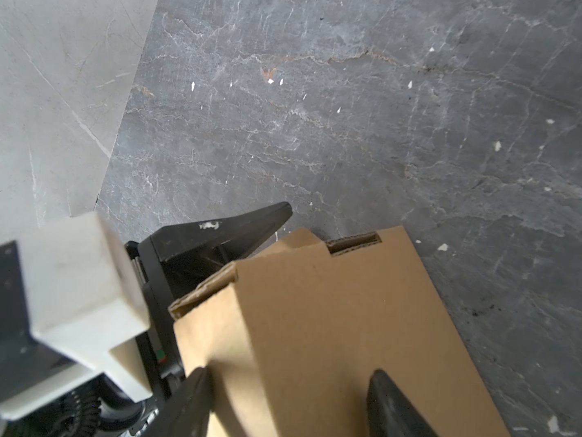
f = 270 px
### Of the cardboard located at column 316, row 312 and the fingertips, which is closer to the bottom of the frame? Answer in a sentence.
The fingertips are nearer the bottom of the frame than the cardboard located at column 316, row 312.

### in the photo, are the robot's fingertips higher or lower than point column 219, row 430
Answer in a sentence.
The robot's fingertips are higher in the photo.

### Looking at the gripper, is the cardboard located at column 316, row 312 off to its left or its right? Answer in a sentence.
Pretty sure it's right.

